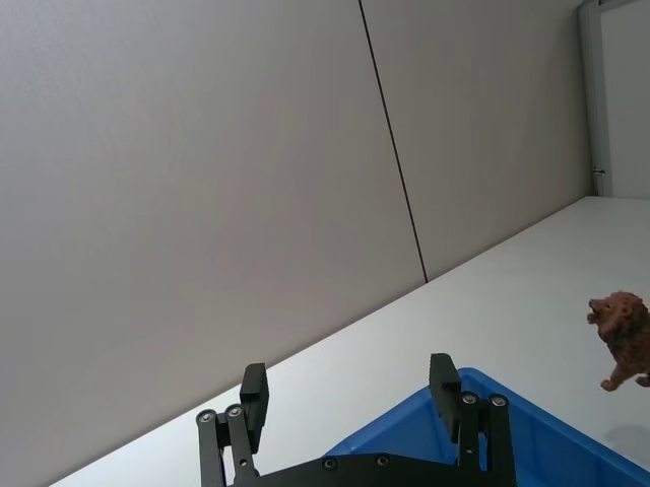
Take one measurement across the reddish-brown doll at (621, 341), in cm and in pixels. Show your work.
Physical size ~ 5.7 cm
Endpoints: (615, 293), (626, 379)
Size in pixels = sqrt((626 - 615)**2 + (379 - 293)**2) = 87 px
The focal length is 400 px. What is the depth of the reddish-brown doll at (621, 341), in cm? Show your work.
Distance from the camera = focal length * physical size / size in pixels = 400 * 5.7 / 87 = 26.2 cm
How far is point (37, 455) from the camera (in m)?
0.42
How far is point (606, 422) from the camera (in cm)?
32.9
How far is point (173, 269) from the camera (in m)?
0.46
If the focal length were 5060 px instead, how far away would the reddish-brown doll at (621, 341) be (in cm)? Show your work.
Distance from the camera = focal length * physical size / size in pixels = 5060 * 5.7 / 87 = 331.5 cm
